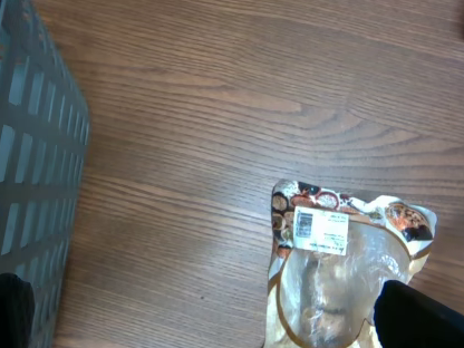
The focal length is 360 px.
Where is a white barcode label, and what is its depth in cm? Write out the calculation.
Pixel: (320, 226)
Endpoints: (292, 227), (347, 235)
Size in the image = sqrt((347 - 292)^2 + (235 - 227)^2) = 56 px
Physical size: about 5.0 cm
Distance from the camera = focal length * physical size / size in the image = 360 * 5.0 / 56 = 32.1 cm
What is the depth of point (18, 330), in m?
0.095
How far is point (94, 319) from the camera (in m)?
0.362
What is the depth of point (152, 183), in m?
0.374
